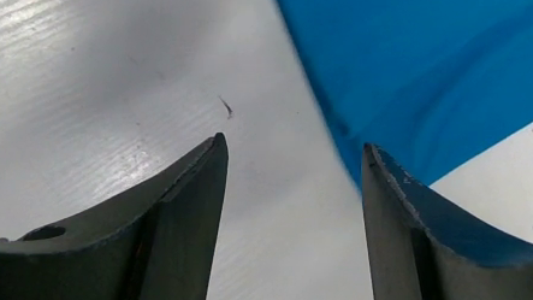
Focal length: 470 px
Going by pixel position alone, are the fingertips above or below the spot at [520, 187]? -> Above.
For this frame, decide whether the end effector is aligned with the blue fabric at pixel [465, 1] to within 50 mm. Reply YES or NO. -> NO.
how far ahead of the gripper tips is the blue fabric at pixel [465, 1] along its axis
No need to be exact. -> 15 cm.
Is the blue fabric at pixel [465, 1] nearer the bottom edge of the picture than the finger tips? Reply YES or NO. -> NO.
